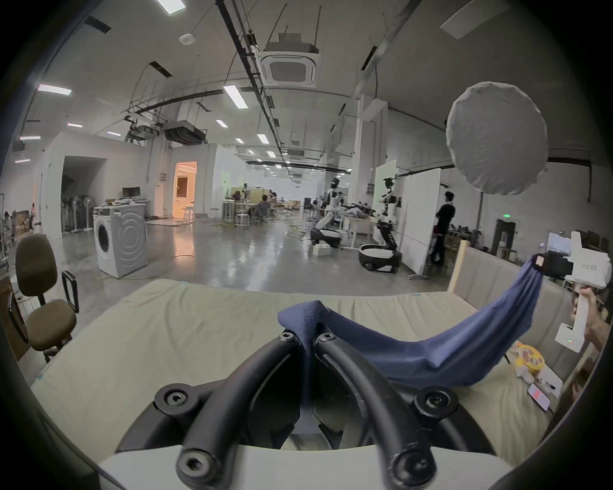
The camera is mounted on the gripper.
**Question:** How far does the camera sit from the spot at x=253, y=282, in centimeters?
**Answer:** The camera is 209.9 cm from the spot at x=253, y=282.

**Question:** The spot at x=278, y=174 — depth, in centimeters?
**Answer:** Close to 705.9 cm.

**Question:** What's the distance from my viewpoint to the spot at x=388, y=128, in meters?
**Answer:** Looks like 5.766 m.

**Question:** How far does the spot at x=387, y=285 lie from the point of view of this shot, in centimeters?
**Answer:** Maybe 232.7 cm.

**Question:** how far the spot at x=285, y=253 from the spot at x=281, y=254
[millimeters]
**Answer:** roughly 100 mm

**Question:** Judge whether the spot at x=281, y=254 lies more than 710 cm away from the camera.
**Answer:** No

